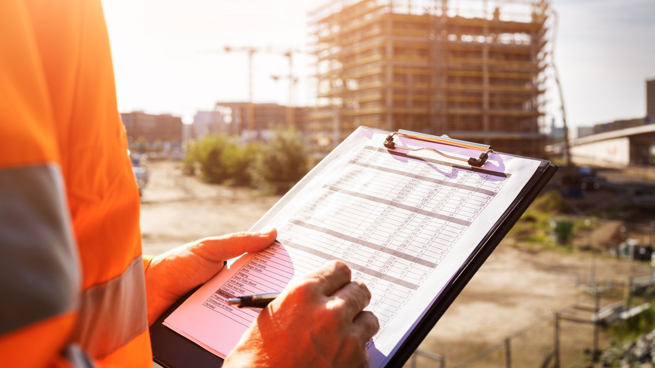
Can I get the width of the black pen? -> 1.3 centimetres.
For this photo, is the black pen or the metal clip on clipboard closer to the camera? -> The black pen.
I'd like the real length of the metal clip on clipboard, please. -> 12.6 centimetres.
